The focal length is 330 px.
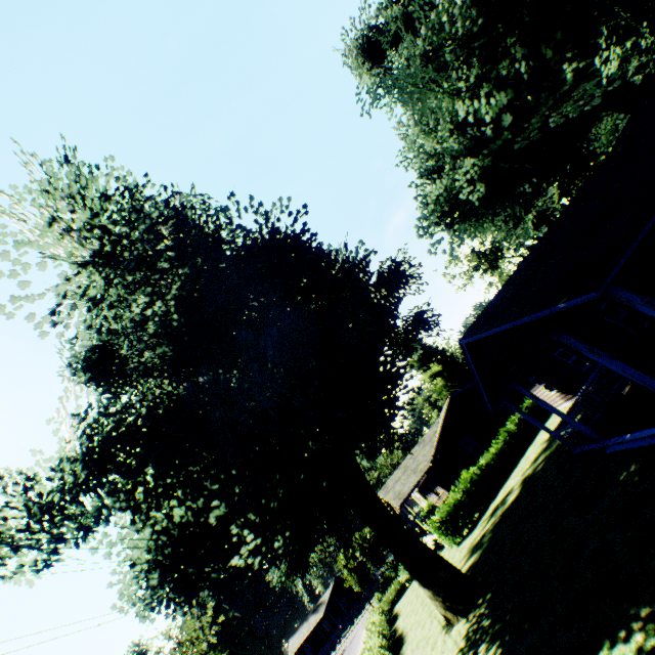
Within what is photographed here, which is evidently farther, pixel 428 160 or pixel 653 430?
pixel 428 160

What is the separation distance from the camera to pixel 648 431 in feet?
30.8

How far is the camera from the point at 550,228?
42.3 feet

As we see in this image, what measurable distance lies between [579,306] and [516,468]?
13.9 metres

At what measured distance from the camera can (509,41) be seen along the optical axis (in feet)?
62.1

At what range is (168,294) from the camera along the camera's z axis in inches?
412

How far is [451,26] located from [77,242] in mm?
16863

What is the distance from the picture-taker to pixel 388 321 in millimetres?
24016

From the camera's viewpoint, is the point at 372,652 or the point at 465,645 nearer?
the point at 465,645

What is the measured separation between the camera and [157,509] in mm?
11883

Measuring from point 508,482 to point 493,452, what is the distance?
11.9 feet

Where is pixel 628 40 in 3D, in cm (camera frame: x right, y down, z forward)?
(1497, -1426, 1627)

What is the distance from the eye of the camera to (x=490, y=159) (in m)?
20.4

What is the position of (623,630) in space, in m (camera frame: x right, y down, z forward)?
(5.29, 5.42, 5.85)

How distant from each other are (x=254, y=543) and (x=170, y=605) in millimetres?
4841

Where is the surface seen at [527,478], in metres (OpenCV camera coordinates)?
(11.27, 8.51, 18.45)

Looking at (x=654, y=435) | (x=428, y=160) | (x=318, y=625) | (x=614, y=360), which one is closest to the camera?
(x=614, y=360)

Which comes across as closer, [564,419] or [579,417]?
[564,419]

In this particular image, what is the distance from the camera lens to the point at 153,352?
1076cm

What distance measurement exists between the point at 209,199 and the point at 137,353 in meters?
10.9

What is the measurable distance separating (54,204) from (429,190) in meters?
23.3

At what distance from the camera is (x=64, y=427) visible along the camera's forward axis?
9344 millimetres

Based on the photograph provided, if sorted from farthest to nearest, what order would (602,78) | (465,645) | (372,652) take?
(372,652) > (602,78) > (465,645)
